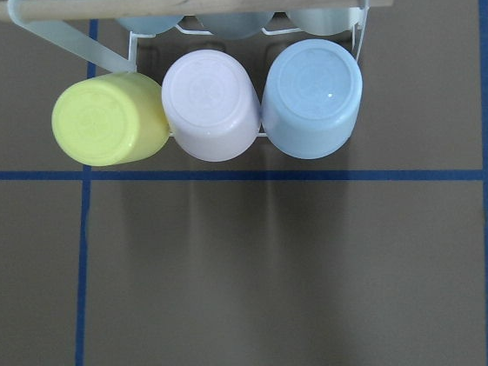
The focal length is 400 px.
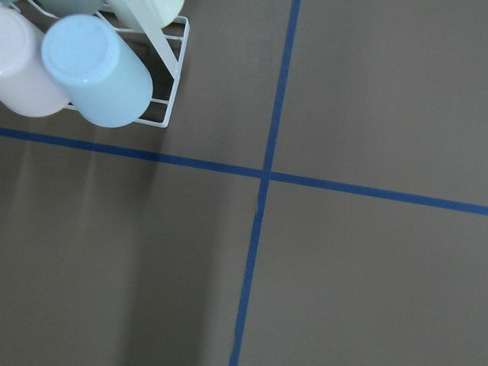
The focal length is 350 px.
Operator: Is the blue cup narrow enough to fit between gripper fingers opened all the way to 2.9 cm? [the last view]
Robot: No.
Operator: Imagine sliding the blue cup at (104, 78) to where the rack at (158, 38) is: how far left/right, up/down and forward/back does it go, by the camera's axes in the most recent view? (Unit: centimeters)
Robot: 2.1 cm to the right, 6.0 cm up, 7.6 cm forward.
